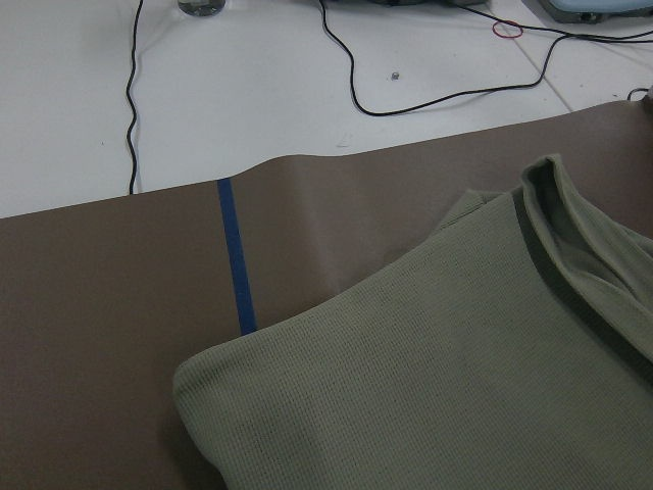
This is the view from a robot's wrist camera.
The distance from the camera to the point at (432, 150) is 382 mm.
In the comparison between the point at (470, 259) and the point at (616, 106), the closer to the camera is the point at (470, 259).
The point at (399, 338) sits 291 mm from the camera.
